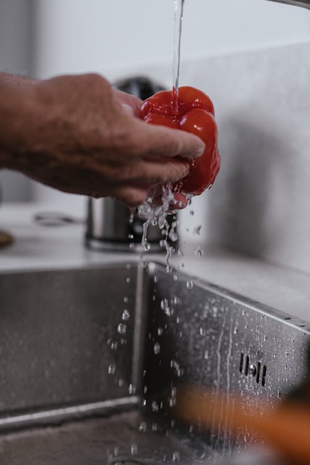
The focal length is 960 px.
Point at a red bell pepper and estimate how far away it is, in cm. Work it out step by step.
Pixel: (191, 123)
Endpoints: (171, 92), (209, 186)
Apparent size = sqrt((209 - 171)^2 + (186 - 92)^2) = 101 px
Real size ≈ 8.5 cm
Depth = focal length * real size / apparent size = 960 * 8.5 / 101 = 80.8 cm
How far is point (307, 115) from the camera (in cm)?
104.3
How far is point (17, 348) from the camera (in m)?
1.013
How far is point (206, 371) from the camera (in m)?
0.953
